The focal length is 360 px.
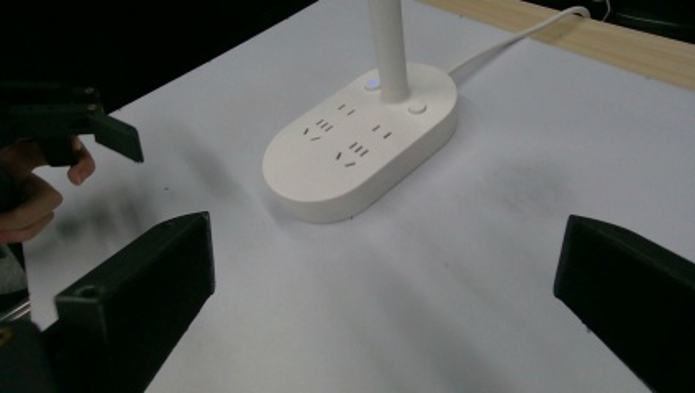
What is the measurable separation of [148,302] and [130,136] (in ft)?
0.712

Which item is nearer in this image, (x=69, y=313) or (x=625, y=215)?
(x=69, y=313)

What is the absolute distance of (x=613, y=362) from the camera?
7.15 inches

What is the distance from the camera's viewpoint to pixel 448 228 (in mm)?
249

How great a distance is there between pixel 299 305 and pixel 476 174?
16.2 cm

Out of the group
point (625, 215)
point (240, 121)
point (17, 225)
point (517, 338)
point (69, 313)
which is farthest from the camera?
point (240, 121)

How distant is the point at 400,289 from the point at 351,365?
0.055 m

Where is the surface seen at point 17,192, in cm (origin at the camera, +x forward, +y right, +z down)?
(27.3, -25.4, -0.3)

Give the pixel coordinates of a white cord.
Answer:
[533,30]

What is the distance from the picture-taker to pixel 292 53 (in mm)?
442

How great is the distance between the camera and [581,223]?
0.267 feet

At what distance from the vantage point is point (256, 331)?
0.232 m

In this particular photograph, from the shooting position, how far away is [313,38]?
454 mm

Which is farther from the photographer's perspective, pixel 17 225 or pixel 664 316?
pixel 17 225

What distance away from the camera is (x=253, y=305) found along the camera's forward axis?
0.801ft

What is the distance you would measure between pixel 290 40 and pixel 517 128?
0.310 metres

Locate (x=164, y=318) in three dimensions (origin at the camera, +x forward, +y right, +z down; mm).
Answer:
(72, -37, 25)

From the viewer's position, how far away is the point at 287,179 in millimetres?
268
